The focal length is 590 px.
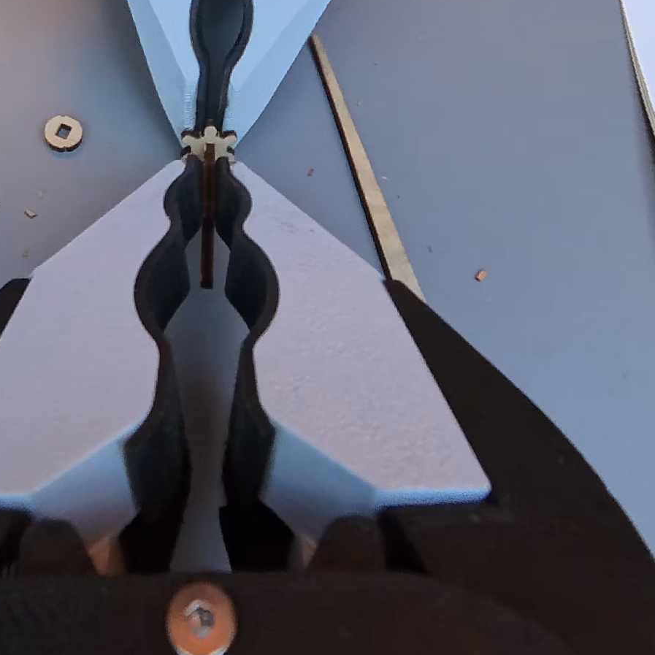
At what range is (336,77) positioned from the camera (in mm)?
182

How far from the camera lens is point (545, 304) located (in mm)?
196

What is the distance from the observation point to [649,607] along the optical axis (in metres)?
0.068

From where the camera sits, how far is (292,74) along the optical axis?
0.577ft

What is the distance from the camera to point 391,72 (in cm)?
19.0

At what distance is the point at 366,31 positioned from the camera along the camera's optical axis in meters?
0.190

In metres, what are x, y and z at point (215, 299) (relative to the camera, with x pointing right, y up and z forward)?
(-0.031, 0.009, 0.155)

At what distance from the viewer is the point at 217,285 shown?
0.509 ft

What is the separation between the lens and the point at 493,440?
79 mm

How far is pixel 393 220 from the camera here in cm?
17.7

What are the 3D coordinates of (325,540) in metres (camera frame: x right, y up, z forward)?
(-0.001, -0.020, 0.065)
